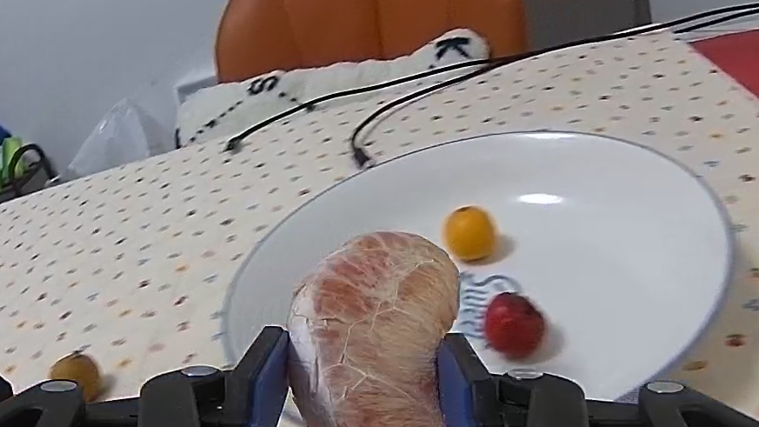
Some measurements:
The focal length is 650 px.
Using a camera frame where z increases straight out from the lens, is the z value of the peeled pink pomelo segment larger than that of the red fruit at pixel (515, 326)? No
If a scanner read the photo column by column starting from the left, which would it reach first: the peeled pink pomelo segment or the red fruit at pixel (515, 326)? The peeled pink pomelo segment
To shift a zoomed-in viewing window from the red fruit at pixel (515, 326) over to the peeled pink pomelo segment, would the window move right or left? Left
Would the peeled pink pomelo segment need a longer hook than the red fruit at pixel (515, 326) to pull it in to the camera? No
